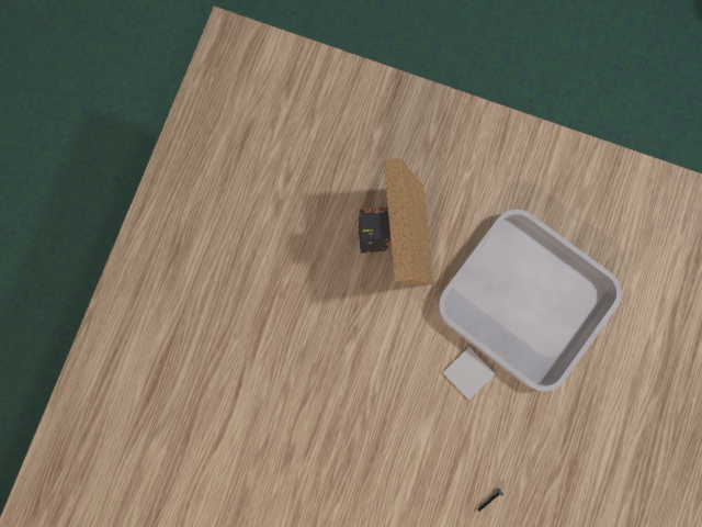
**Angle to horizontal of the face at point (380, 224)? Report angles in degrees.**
0 degrees

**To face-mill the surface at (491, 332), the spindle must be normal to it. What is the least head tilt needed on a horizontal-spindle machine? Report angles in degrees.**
90 degrees

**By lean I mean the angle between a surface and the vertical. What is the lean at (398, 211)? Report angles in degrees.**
72 degrees

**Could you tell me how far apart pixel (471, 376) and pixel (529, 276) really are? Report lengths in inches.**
6.9 inches

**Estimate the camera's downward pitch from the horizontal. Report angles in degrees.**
84 degrees

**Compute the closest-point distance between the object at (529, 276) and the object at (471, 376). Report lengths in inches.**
0.2 inches

